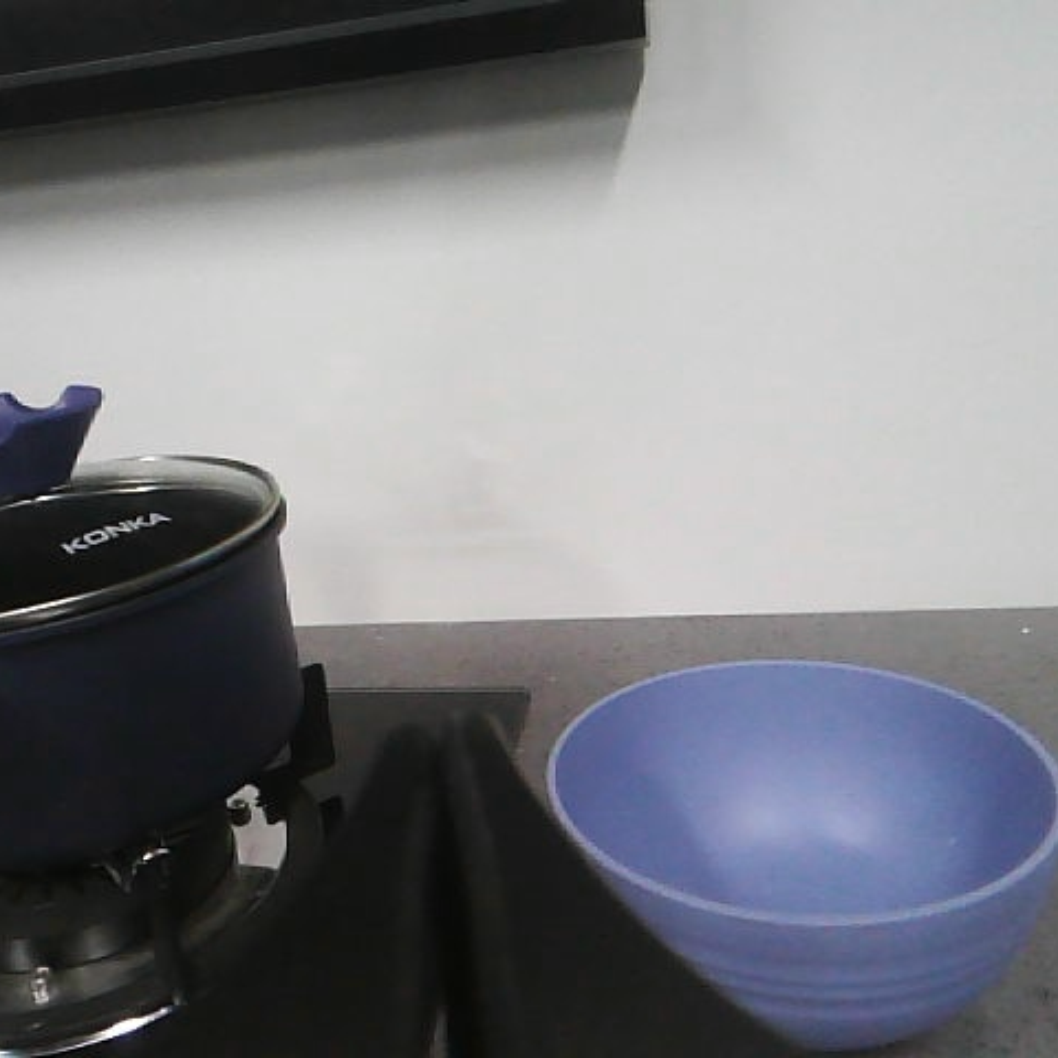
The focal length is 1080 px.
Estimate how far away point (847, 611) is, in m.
0.603
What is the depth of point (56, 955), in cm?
36.9
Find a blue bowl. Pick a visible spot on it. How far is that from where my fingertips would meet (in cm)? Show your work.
Where the fingertips would meet: pixel (451, 798), depth ~ 11.7 cm
Blue bowl: pixel (836, 836), depth ~ 36.4 cm
Ahead = object depth - fingertip depth = 36.4 - 11.7 = 24.7 cm
Right of the fingertips ~ 13.0 cm
Down from the fingertips ~ 7.9 cm
Straight-line distance = sqrt(ahead**2 + right**2 + down**2) = sqrt(24.7**2 + 13.0**2 + 7.9**2) = 29.0 cm
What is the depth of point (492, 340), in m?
0.592
